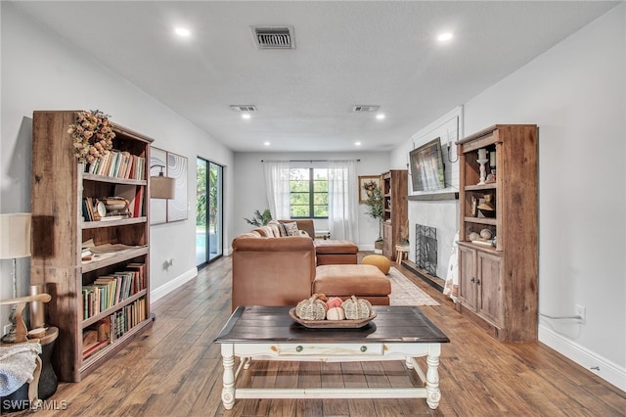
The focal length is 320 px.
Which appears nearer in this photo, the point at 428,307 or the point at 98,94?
the point at 98,94

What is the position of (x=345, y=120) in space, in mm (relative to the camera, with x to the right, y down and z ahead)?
(516, -1379, 5004)

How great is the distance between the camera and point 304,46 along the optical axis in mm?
2598

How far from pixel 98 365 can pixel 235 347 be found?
131 cm

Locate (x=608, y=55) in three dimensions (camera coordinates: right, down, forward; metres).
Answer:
(2.06, -1.07, 2.21)

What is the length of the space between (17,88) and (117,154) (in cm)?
74

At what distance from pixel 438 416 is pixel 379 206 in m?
6.20

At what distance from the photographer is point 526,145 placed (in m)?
2.87

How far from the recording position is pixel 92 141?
2.27 metres

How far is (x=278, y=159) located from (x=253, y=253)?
5.27 metres

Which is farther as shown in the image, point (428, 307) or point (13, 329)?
point (428, 307)

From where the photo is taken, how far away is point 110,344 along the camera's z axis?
2.60m

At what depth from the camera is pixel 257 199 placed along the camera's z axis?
8.19m

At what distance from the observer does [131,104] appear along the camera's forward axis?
3.44 metres

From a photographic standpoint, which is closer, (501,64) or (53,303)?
(53,303)

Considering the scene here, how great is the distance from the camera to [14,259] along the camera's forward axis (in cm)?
205

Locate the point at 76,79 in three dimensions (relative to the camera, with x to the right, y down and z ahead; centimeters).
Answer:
(-198, -108, 266)

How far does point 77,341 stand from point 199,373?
0.86m

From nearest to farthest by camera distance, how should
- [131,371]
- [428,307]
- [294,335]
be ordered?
[294,335] < [131,371] < [428,307]

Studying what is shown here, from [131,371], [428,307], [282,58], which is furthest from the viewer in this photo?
[428,307]

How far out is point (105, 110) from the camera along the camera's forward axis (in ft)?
9.87

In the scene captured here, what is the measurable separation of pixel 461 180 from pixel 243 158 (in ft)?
19.2

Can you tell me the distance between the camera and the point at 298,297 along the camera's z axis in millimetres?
3205
